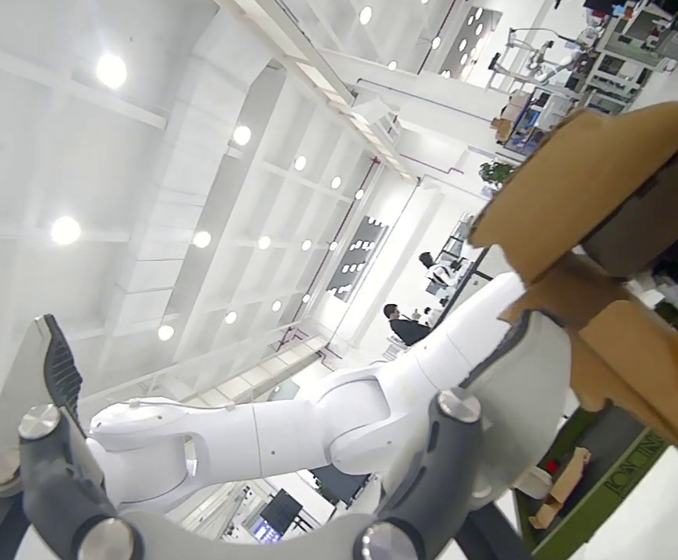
What's the z-distance of the point at x=203, y=373 from the camera?
=> It's roughly 17.7 ft from the lens.
the point at x=345, y=306 or the point at x=384, y=375 nearer to camera
=> Going with the point at x=384, y=375.
What depth does the camera see the point at x=130, y=236 at?
=> 12.6 ft, roughly.
